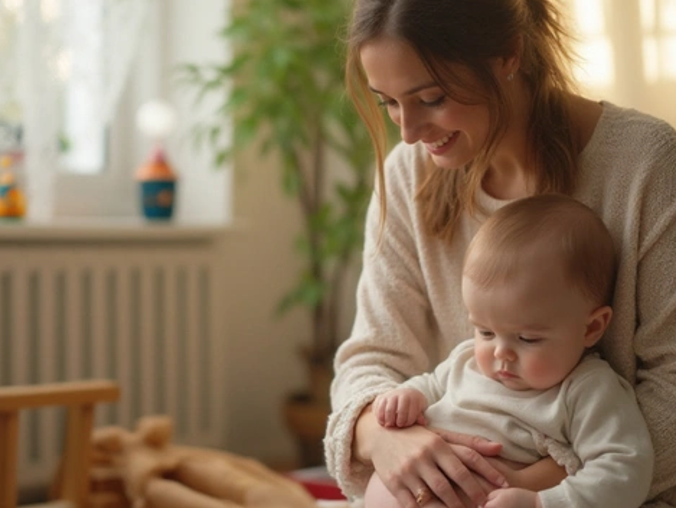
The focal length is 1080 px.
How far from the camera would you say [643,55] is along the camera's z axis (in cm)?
270

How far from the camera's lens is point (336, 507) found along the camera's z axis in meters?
2.10

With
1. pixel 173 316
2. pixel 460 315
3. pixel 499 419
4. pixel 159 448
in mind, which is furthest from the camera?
pixel 173 316

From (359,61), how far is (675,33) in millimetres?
1498

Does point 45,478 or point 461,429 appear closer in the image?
point 461,429

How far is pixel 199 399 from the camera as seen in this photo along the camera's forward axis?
285 centimetres

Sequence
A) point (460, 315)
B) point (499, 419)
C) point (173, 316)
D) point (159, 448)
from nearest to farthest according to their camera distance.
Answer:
point (499, 419) < point (460, 315) < point (159, 448) < point (173, 316)

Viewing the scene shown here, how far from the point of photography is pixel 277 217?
319cm

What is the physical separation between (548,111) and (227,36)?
154cm

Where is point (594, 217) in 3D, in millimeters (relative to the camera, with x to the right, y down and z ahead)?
(305, -43, 1301)

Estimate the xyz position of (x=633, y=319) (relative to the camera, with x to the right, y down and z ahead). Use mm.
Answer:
(356, 79, 1316)

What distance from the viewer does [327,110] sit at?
9.50 feet

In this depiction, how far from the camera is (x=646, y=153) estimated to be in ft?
4.40

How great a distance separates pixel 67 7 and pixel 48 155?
367 millimetres

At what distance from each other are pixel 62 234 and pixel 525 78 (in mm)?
1432

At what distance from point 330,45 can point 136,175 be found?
24.7 inches

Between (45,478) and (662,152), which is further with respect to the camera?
(45,478)

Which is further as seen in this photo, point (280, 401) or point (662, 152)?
point (280, 401)

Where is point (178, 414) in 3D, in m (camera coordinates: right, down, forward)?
(-0.42, 0.42, 2.80)

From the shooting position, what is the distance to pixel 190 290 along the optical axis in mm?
2810

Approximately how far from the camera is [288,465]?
3.08m

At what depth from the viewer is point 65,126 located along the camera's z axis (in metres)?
2.86

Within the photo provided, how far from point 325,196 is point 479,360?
202cm
